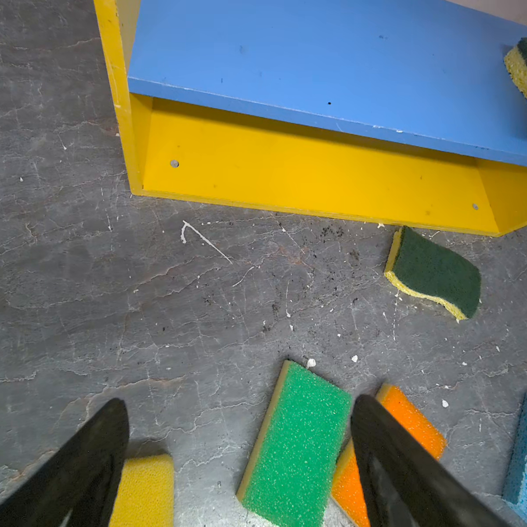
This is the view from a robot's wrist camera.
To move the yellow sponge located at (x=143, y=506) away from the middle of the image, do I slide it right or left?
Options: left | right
left
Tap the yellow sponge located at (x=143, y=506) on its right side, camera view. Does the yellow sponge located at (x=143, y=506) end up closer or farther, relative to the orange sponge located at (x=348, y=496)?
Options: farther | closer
farther
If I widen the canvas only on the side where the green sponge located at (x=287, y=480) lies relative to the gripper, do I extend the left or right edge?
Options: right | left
right
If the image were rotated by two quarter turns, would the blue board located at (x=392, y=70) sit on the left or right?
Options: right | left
left
